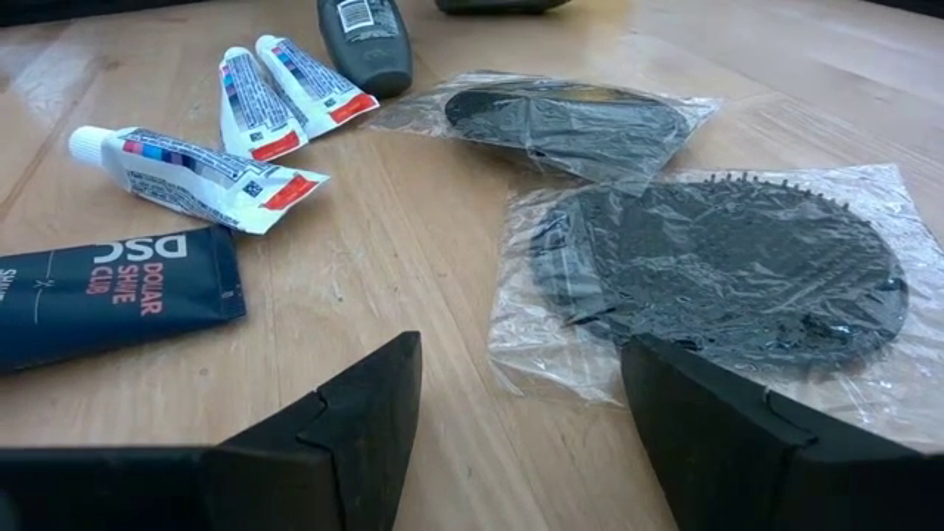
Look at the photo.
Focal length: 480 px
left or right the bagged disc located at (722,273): right
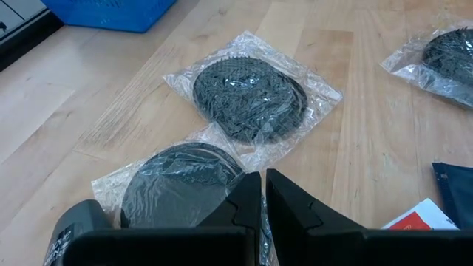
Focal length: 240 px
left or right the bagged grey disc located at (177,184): left
